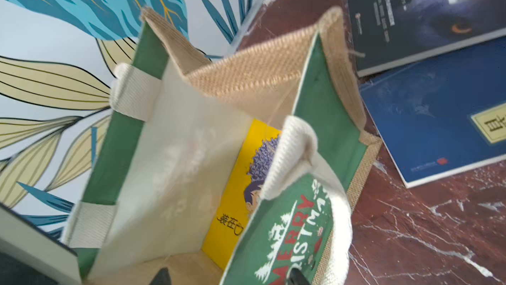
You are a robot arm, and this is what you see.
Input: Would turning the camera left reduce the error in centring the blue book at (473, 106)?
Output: No.
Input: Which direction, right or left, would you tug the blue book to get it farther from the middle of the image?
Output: Right.
